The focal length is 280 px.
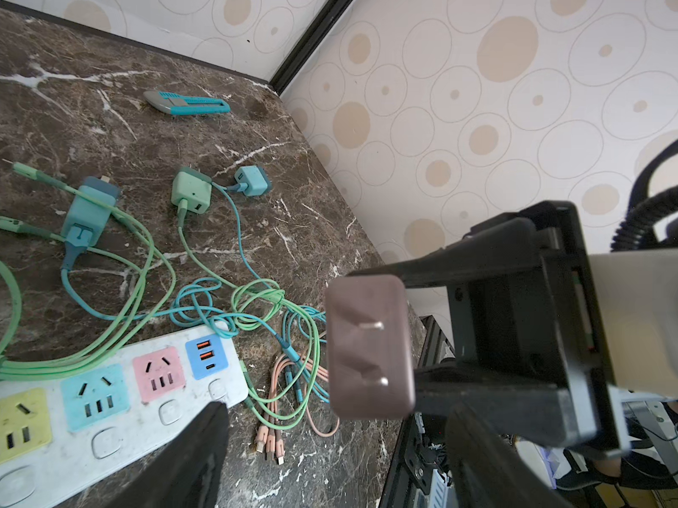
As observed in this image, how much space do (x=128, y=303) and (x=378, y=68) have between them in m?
0.681

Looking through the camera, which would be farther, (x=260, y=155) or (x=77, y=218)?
(x=260, y=155)

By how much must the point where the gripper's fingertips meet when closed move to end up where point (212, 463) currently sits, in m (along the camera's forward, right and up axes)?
(-0.011, -0.035, -0.007)

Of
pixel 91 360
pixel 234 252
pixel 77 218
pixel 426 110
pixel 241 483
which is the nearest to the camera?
pixel 91 360

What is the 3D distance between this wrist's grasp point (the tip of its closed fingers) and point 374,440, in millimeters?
390

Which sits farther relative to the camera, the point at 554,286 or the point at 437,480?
the point at 437,480

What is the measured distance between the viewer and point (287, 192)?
21.52 inches

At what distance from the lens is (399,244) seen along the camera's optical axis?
2.551 ft

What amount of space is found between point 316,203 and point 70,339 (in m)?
0.448

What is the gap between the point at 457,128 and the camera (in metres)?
0.641

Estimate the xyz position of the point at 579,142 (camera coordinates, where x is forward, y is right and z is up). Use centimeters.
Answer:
(56.2, 47.3, 20.5)

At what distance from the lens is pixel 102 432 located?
0.193 meters

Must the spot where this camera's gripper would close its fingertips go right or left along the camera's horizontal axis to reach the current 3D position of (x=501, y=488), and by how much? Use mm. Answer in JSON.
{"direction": "right", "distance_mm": 39}

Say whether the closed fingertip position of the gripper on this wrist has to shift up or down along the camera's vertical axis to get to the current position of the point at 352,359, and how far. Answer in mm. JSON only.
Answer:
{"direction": "up", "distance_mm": 19}

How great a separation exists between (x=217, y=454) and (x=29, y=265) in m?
0.262

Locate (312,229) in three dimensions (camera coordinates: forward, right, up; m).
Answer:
(0.549, -0.052, 0.045)

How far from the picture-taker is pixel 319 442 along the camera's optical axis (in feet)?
1.152

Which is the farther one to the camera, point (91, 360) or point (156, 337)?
point (156, 337)

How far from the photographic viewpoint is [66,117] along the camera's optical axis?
0.995 feet

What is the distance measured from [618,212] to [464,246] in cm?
67.8

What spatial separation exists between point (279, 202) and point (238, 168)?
0.092 meters

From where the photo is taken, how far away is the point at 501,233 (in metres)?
0.120

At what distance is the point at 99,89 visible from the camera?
348 mm

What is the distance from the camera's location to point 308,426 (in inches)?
13.78

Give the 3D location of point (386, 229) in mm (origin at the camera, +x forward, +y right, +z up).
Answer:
(779, 128, 63)

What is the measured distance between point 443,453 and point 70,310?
55.0 cm

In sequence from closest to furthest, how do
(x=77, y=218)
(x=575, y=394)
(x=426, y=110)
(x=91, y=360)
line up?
1. (x=575, y=394)
2. (x=91, y=360)
3. (x=77, y=218)
4. (x=426, y=110)
